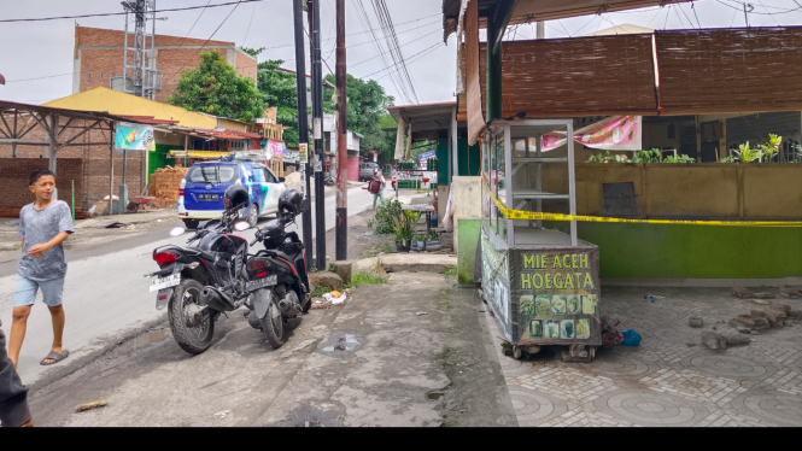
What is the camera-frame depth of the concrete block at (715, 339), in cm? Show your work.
Edge pixels: (701, 340), (726, 340)
True size across the line of sight ~ 22.6 cm
Apparent size = 726 - 701 = 25 px
Focal length ~ 540 px
Distance = focal length * true size / apparent size = 540 * 22.6 / 25 = 488.2 cm
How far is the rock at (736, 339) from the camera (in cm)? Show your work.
Edge pixels: (725, 340), (749, 339)
True size across the line of sight ~ 21.9 cm
Apparent size = sqrt((749 - 725)**2 + (340 - 339)**2) = 24 px
Distance = focal length * true size / apparent size = 540 * 21.9 / 24 = 492.8 cm
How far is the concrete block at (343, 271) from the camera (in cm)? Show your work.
Edge pixels: (344, 260), (345, 284)
True size across the line of sight ~ 35.0 cm
Apparent size = sqrt((345 - 344)**2 + (284 - 260)**2) = 24 px
Distance = focal length * true size / apparent size = 540 * 35.0 / 24 = 787.5 cm
